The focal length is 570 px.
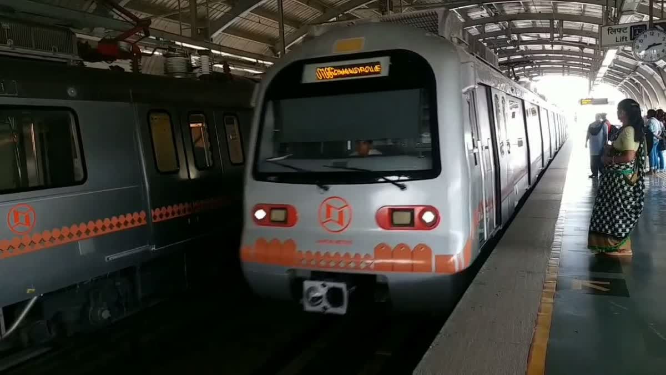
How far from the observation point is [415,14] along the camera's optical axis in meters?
5.42

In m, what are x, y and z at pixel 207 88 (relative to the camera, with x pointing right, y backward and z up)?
(-1.67, -7.55, 1.33)

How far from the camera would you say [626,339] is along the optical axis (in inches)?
163

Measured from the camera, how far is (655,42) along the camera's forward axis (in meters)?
11.4

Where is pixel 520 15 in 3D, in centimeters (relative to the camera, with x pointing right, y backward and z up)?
(785, -2372, 721)

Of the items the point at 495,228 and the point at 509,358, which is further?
the point at 495,228

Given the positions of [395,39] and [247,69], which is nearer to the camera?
[395,39]

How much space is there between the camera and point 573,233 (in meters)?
8.00

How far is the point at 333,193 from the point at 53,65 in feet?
9.91

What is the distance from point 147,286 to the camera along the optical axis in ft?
21.0

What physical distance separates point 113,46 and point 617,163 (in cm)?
575

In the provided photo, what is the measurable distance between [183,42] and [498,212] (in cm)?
578

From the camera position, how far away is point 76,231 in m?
5.23

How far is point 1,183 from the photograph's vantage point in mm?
4656

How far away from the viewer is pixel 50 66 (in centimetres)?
531

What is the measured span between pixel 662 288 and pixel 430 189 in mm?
2670

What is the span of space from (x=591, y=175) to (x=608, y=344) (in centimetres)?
1165

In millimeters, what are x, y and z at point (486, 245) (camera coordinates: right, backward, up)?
(1728, -6371, -650)

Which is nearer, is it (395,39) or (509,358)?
(509,358)

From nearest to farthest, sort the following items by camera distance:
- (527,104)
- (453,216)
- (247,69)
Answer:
(453,216)
(527,104)
(247,69)

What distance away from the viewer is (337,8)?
66.9ft

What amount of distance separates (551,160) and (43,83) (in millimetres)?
17051

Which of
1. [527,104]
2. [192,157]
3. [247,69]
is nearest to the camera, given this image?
[192,157]
